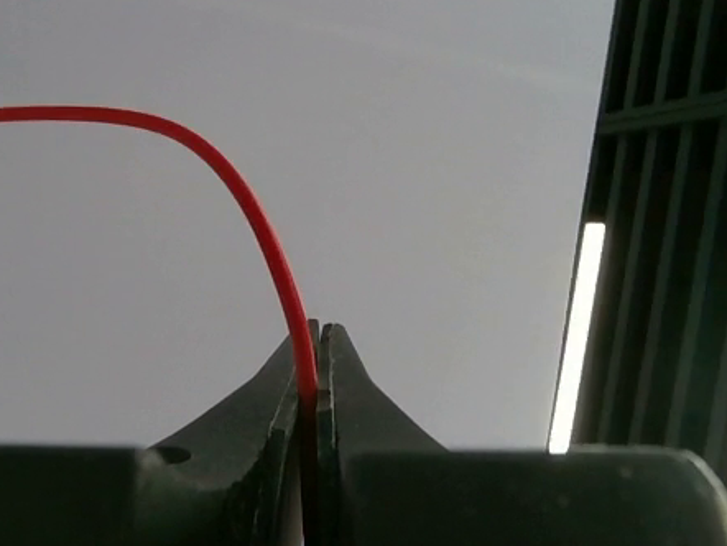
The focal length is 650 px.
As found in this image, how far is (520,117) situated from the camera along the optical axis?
731 mm

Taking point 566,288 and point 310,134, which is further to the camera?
point 566,288

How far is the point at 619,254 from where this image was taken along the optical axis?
225.7cm

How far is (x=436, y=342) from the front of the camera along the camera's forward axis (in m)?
0.727

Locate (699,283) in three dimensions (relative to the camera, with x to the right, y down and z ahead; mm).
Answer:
(945, 29, 1825)

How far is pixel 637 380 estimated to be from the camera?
210.1 centimetres

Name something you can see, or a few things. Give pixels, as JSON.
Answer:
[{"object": "red cable", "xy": [150, 120]}]

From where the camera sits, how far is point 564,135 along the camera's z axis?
0.748 metres

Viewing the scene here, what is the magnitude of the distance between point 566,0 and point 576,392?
1797 mm

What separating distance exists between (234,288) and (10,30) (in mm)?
319

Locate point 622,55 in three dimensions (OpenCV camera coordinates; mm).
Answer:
(954, -804, 2371)

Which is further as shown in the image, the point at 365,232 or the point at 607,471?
the point at 365,232

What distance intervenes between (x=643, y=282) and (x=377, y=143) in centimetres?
165.8

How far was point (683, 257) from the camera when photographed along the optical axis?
1.943 meters

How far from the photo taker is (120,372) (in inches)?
24.95

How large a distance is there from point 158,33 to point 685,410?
69.46 inches

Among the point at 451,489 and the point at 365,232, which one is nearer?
the point at 451,489

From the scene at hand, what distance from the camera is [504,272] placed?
2.438ft
